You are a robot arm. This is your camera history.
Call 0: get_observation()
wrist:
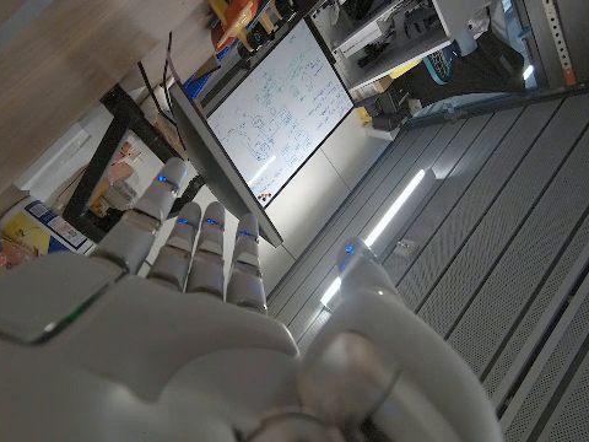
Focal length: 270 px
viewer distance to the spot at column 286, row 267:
8.4 feet
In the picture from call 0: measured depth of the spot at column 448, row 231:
5.9 feet
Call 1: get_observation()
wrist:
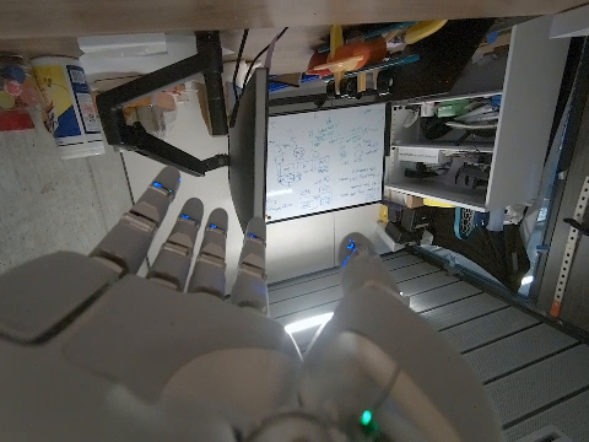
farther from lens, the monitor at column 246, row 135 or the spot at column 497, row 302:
the spot at column 497, row 302
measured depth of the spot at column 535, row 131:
5.3 feet
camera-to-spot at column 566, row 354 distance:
5.7 feet
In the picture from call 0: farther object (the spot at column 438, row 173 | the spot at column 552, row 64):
the spot at column 438, row 173
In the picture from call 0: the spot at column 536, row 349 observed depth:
4.0 feet
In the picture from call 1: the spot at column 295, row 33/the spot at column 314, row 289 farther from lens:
the spot at column 314, row 289
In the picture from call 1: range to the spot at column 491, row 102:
5.8 feet
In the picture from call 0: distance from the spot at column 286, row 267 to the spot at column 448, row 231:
4.3 feet
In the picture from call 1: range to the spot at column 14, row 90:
1.7 feet
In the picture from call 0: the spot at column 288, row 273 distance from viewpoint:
8.3 feet
